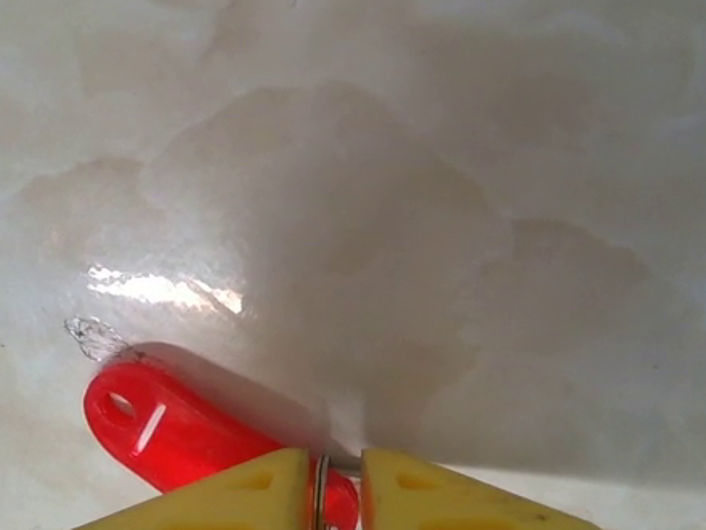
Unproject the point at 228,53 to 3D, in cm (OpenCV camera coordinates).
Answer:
(-1.6, -2.7, 7.8)

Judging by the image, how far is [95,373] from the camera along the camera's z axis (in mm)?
102

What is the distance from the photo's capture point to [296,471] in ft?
0.273

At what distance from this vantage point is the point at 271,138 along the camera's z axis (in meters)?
0.082

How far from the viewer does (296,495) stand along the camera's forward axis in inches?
3.10

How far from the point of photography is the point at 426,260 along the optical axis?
3.43 inches

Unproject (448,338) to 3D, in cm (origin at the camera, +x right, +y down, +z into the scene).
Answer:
(1.4, 1.0, 9.2)

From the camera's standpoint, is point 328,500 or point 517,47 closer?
point 517,47

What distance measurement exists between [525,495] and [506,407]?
0.017 meters

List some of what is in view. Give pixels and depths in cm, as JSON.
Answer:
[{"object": "pale marbled desk", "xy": [462, 89], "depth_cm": 7.7}, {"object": "red plastic-headed key", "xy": [162, 426], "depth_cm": 9.9}]

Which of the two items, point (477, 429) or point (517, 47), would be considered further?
point (477, 429)

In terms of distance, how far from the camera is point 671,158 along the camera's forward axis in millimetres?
78

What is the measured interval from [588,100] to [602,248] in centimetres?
2.0

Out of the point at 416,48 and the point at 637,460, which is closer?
the point at 416,48

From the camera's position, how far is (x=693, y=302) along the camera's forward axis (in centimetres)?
8.5

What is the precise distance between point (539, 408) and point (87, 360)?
71 mm

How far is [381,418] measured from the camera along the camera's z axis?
0.324ft

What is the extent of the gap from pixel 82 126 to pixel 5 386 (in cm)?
4.9
